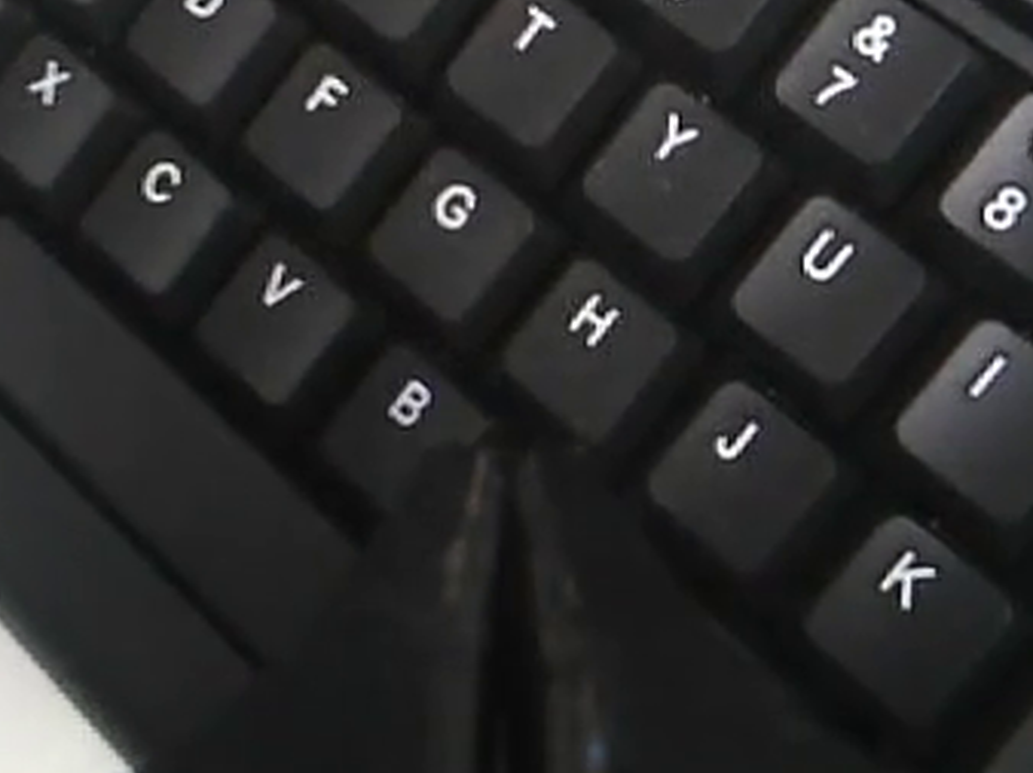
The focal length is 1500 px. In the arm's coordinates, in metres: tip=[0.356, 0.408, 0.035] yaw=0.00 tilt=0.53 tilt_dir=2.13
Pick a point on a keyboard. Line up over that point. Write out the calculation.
Keyboard: at (239, 29)
Spot straight below the gripper: (583, 583)
Error right in the image ≈ -0.040 m
Error up in the image ≈ 0.057 m
Image right, in the arm's axes = (cos(yaw), sin(yaw)) = (cos(0.00), sin(0.00)) = (1.000, 0.000)
Image up, in the arm's axes = (-sin(yaw), cos(yaw)) = (0.000, 1.000)
Move = error right · image right + error up · image up = -0.040 · (1.000, 0.000) + 0.057 · (0.000, 1.000) = (-0.040, 0.057) m
Goal = tip + move = (0.356, 0.408) + (-0.040, 0.057) = (0.316, 0.465) m
Length of the move = √((-0.040)² + 0.057²) = 0.070 m
Lined up already (within 0.02 m)? 0.070 ≥ 0.02, so no
